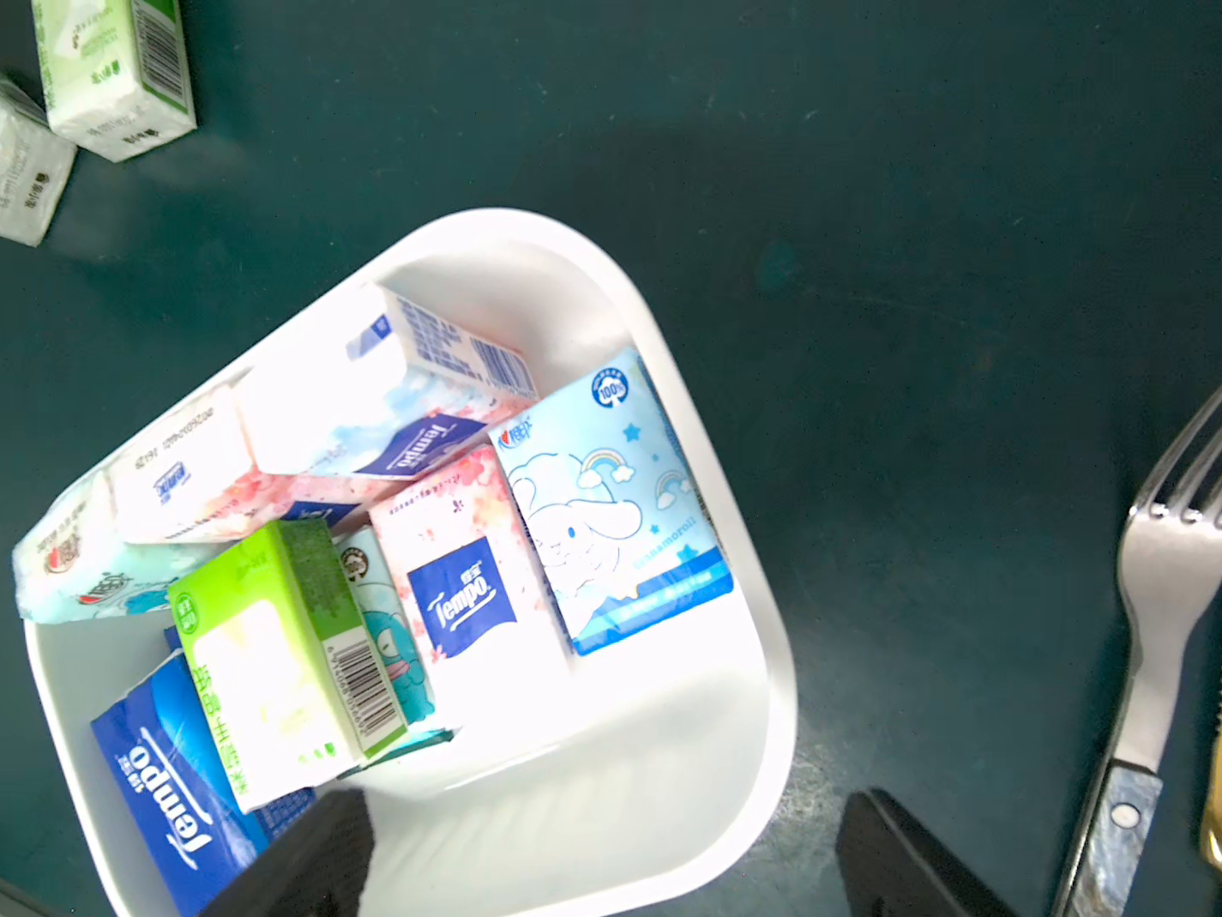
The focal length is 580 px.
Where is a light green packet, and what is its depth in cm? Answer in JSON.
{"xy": [107, 45], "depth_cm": 22.8}
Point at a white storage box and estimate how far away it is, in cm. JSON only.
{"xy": [542, 823], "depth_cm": 19.2}
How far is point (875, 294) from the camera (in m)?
0.179
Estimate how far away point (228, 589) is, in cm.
18.1
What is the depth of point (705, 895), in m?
0.204
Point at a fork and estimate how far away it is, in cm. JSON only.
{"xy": [1182, 530], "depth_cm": 15.7}
